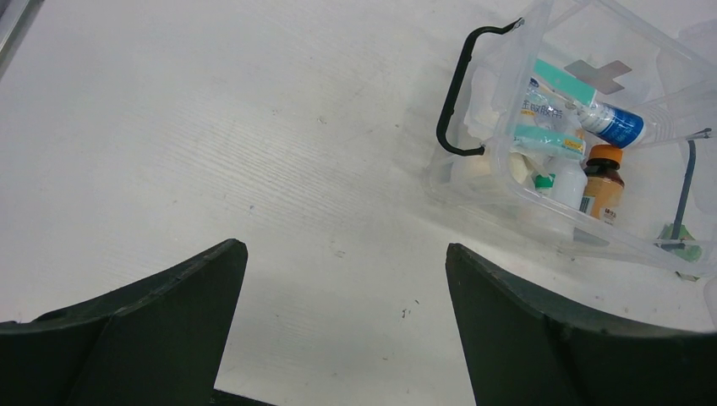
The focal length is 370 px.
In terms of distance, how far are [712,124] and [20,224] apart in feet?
1.858

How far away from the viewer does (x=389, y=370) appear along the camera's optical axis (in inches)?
13.13

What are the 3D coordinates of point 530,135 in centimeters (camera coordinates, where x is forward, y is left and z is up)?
(30.2, -14.4, 6.0)

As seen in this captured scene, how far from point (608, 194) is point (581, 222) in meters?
0.140

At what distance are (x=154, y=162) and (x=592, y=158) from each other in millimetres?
417

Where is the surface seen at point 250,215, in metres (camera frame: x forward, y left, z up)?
(0.307, 0.089, -0.006)

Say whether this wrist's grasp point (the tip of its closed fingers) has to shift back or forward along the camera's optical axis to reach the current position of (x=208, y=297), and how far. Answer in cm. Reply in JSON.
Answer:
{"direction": "back", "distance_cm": 3.6}

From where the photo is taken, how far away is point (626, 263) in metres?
0.411

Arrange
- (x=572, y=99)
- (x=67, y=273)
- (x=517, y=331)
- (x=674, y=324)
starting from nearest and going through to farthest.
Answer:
(x=517, y=331)
(x=67, y=273)
(x=572, y=99)
(x=674, y=324)

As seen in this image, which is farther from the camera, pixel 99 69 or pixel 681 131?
pixel 681 131

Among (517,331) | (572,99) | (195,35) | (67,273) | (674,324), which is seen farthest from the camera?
(674,324)

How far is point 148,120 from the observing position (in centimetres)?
29.0

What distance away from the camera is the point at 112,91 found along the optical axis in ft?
0.931

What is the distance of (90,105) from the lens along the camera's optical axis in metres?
0.280

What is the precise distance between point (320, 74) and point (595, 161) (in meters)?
0.292

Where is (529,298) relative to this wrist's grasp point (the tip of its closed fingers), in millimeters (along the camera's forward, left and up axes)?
(-62, -47, -5)

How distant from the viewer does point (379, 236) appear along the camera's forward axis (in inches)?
13.22

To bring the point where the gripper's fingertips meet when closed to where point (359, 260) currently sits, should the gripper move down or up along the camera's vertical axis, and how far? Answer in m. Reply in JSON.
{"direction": "down", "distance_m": 0.031}

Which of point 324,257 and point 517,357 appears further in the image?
point 324,257

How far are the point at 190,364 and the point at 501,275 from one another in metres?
0.092

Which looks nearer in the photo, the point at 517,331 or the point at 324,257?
the point at 517,331

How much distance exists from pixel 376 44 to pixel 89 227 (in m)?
0.287

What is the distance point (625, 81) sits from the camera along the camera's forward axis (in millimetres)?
324

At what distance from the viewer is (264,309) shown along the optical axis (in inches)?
12.09

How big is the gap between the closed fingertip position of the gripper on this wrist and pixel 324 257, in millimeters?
176

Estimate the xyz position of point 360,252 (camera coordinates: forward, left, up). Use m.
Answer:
(0.331, -0.004, -0.040)

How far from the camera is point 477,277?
0.109 metres
